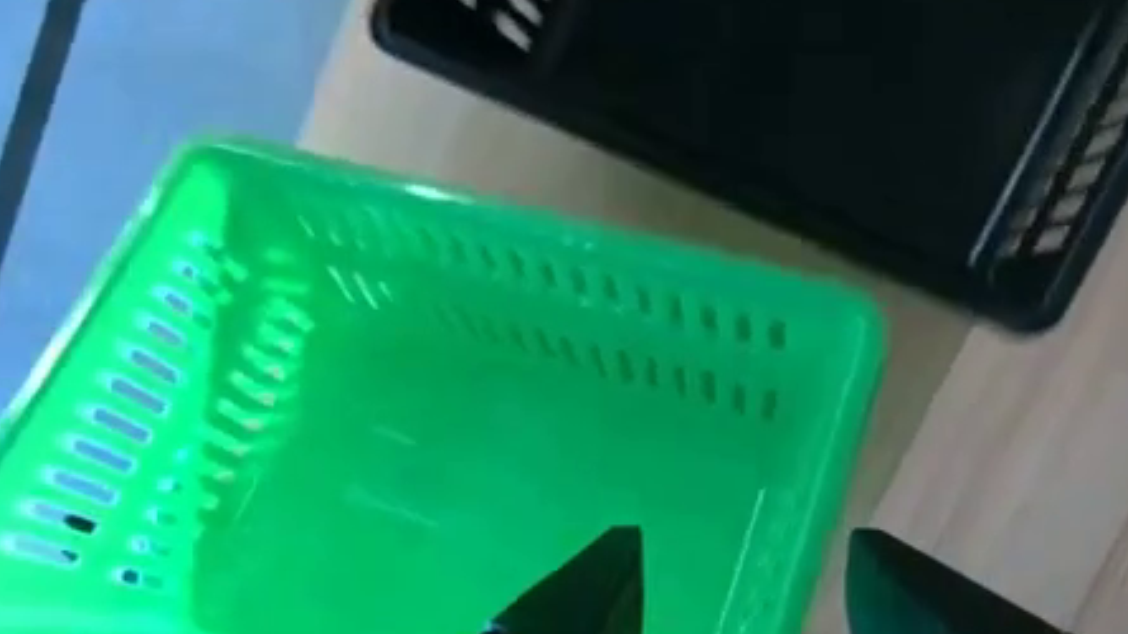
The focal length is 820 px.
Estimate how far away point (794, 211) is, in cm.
17.0
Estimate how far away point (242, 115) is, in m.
1.39
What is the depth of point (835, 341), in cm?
16.4
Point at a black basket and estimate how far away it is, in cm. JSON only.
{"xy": [918, 110], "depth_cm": 20.6}
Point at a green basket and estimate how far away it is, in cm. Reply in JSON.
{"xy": [389, 379], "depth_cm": 22.5}
